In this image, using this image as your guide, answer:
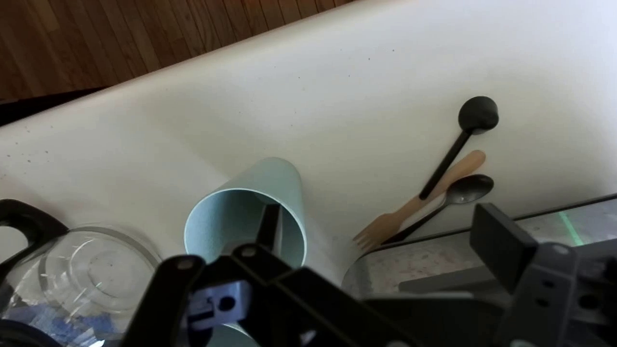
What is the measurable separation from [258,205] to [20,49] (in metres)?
1.422

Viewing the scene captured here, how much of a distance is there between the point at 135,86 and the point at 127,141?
58mm

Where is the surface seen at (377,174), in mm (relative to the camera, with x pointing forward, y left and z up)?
(355, -66, 1)

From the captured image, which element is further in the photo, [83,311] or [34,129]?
[83,311]

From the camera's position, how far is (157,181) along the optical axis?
375 mm

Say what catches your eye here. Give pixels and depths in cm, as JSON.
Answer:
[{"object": "blue cup", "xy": [235, 214], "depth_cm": 31.8}]

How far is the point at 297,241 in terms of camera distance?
10.20 inches

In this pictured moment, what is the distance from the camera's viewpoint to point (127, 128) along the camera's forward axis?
1.172ft

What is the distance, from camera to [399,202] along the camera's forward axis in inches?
14.27

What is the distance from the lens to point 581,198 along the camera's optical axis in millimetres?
347

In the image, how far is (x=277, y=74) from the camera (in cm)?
32.9

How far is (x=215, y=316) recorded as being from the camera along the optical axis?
113 mm

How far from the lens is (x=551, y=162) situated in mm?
338

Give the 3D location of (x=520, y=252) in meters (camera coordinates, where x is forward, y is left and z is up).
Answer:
(0.126, -0.074, -0.027)

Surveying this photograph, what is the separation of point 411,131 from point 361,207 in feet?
0.304

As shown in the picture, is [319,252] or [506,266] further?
[319,252]

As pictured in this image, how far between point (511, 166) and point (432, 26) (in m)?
0.154

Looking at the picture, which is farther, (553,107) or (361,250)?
(361,250)
